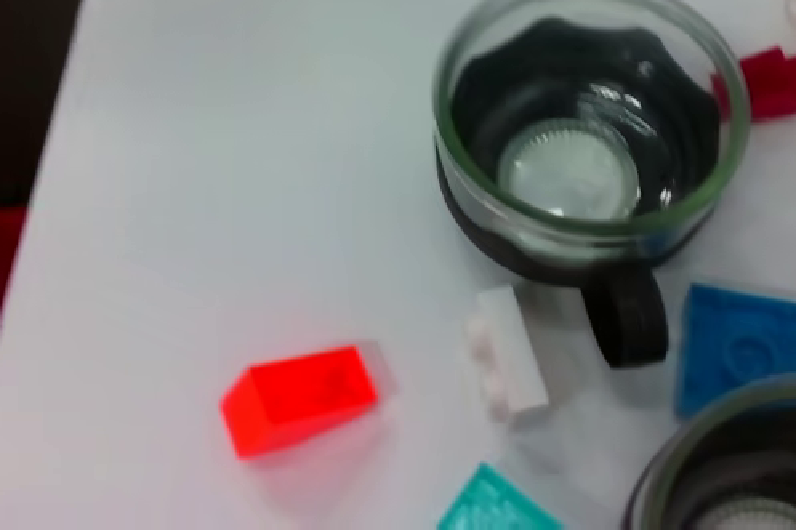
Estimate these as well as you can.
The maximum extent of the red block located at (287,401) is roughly 36 millimeters.
